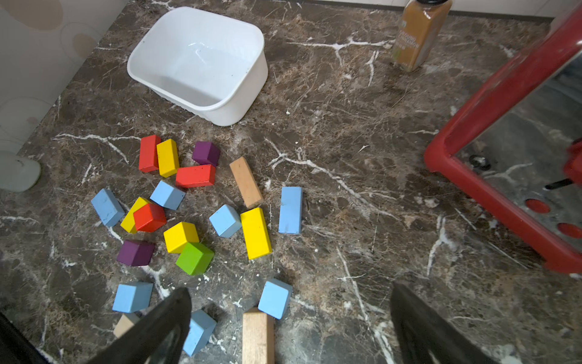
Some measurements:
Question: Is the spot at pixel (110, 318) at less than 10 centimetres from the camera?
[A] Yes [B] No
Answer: [B]

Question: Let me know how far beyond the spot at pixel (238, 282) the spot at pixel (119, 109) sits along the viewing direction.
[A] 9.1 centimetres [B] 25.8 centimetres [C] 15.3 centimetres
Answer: [C]

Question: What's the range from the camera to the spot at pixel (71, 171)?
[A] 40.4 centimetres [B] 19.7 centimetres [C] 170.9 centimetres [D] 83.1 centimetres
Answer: [A]

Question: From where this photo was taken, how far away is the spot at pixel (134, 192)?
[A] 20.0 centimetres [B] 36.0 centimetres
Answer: [B]

